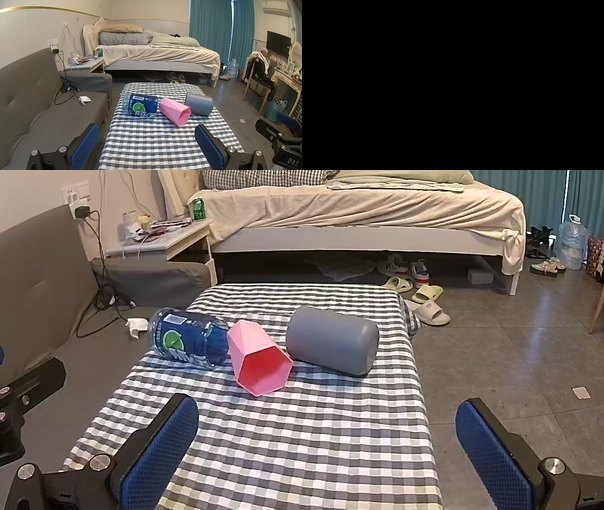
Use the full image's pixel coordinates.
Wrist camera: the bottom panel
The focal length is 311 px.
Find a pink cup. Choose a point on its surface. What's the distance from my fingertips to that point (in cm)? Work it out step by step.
Where the fingertips would meet: at (332, 393), depth ≈ 12.9 cm
Pink cup: at (259, 360), depth ≈ 33.6 cm
Forward = object depth − fingertip depth = 33.6 − 12.9 = 20.7 cm
Right of the fingertips ≈ -7.9 cm
Down from the fingertips ≈ 2.2 cm
Straight-line distance = √(forward² + right² + down²) = √(20.7² + (-7.9)² + 2.2²) = 22.3 cm
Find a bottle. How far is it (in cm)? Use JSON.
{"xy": [189, 340], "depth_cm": 37.0}
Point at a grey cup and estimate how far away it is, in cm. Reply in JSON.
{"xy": [334, 341], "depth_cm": 36.3}
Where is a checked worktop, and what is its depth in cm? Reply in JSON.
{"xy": [279, 473], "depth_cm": 25.5}
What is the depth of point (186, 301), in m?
1.01
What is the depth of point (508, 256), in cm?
154.8
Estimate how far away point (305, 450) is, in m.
0.28
